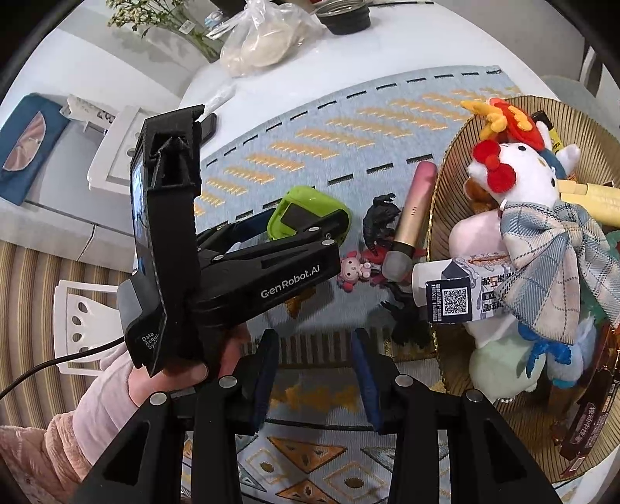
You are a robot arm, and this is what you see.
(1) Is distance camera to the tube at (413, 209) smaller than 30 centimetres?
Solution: yes
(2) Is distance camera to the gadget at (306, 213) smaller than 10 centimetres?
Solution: no
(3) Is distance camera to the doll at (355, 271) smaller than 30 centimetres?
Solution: yes
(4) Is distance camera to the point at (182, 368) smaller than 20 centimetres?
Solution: yes
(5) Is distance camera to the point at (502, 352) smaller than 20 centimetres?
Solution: yes
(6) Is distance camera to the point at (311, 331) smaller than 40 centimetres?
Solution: yes
